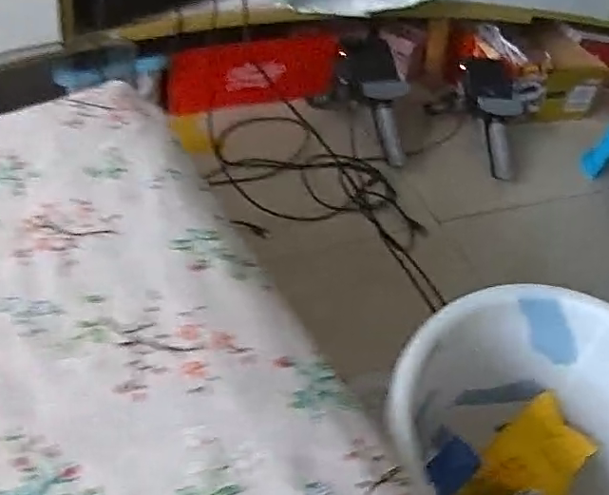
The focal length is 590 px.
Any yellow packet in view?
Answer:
yes
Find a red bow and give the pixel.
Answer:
I don't see any red bow in this image.
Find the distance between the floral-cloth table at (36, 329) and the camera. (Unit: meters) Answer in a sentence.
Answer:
In camera coordinates, the floral-cloth table at (36, 329) has a depth of 0.268 meters.
